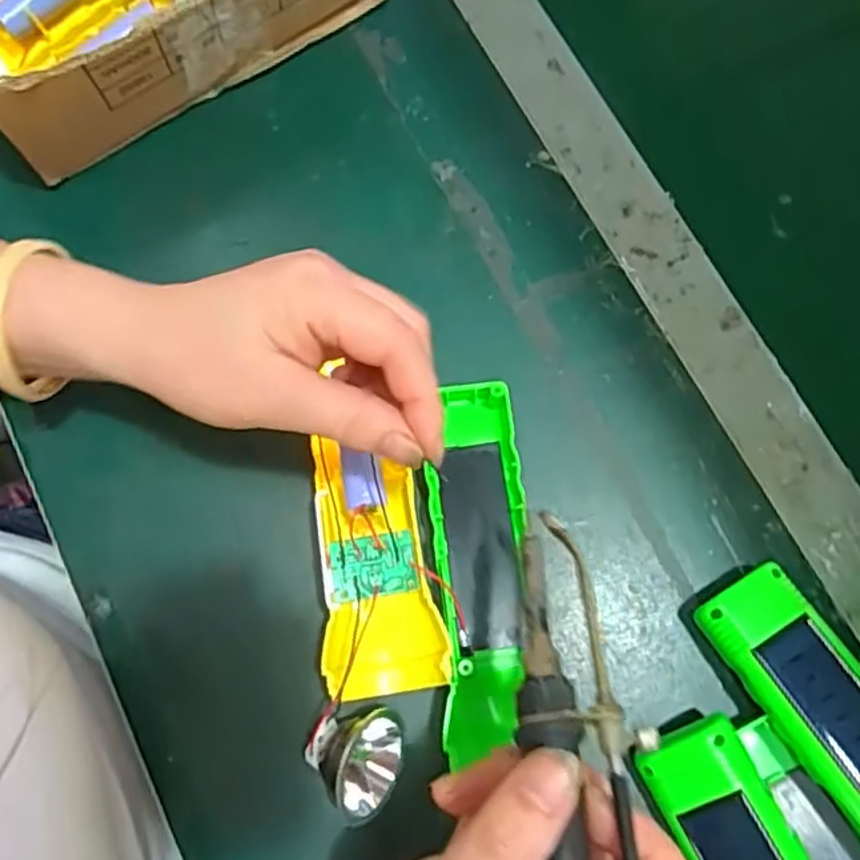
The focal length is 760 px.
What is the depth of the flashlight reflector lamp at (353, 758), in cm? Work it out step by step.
Edge pixels: (355, 714), (355, 825)
Physical span ≈ 4.6 cm
Apparent span = 825 - 714 = 111 px
Distance = focal length × physical span / apparent span = 760 × 4.6 / 111 = 31.5 cm
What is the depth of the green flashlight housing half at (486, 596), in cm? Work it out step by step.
Edge pixels: (460, 384), (486, 756)
Physical span ≈ 16.3 cm
Apparent span = √((486 - 460)² + (756 - 384)²) = 373 px
Distance = focal length × physical span / apparent span = 760 × 16.3 / 373 = 33.2 cm
